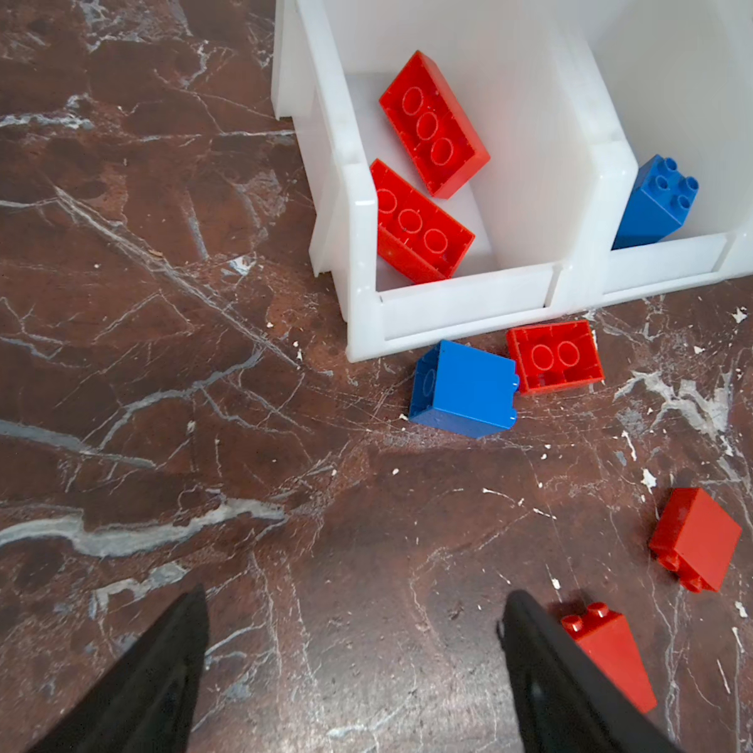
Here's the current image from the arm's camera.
- Hey, is the tilted red brick seen at (696, 538) within 33 cm of your fingertips right now?
= Yep
- Does the tall red brick seen at (608, 651) lie left or right of the jaws?
= right
- Going 13 cm along the direction the fingers point: short of the tall red brick seen at (608, 651) still?
= Nope
